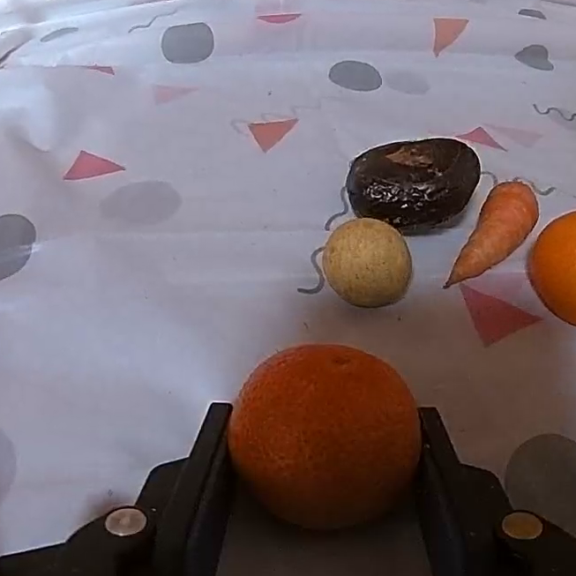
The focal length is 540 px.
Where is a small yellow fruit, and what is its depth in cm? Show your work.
Position in the image: (367, 261)
Edge pixels: (322, 262), (411, 262)
Apparent span = 411 - 322 = 89 px
True span ≈ 2.6 cm
Distance = focal length × true span / apparent span = 540 × 2.6 / 89 = 15.8 cm
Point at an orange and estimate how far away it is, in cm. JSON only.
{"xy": [323, 428], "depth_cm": 9.3}
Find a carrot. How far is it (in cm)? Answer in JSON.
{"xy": [509, 213], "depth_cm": 17.9}
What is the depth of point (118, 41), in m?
0.279
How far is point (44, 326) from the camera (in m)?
0.139
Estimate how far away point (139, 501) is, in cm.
8.4
